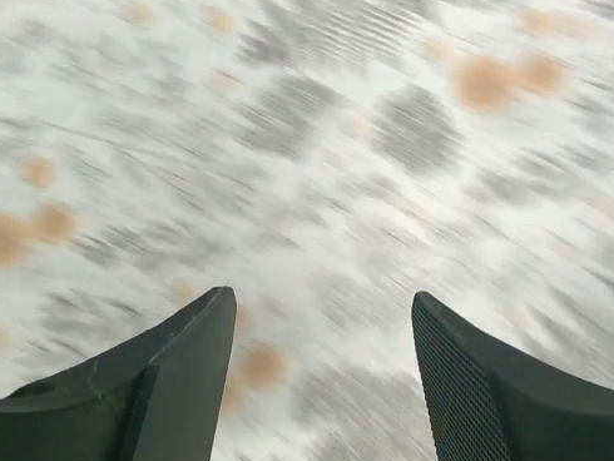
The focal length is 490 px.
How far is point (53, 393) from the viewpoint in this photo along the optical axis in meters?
0.07

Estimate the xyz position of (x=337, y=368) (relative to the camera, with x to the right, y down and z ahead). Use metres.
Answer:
(0.022, 0.096, 0.338)

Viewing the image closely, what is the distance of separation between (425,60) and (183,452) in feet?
1.03

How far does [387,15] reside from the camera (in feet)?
1.14

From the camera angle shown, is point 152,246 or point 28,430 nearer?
point 28,430

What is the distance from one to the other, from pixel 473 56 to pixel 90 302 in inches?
12.55

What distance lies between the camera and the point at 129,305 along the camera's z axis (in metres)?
0.34

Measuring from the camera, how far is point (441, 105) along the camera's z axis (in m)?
0.34

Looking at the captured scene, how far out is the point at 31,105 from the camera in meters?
0.35

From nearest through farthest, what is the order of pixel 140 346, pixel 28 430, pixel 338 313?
pixel 28 430, pixel 140 346, pixel 338 313

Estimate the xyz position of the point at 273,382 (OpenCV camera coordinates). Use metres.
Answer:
(-0.023, 0.105, 0.339)

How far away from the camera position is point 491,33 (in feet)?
1.14

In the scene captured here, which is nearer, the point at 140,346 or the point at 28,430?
the point at 28,430

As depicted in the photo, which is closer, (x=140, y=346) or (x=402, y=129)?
(x=140, y=346)

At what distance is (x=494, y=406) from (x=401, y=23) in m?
0.33

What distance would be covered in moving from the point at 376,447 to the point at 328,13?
307 mm

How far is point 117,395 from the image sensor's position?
73 mm

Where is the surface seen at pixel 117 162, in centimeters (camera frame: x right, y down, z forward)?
(-13.2, -4.7, 34.7)

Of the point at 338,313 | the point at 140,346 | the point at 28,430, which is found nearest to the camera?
the point at 28,430

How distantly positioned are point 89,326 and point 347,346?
179 millimetres

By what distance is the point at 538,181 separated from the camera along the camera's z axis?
0.34m

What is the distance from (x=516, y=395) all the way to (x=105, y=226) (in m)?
0.32

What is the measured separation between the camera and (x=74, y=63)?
0.35m
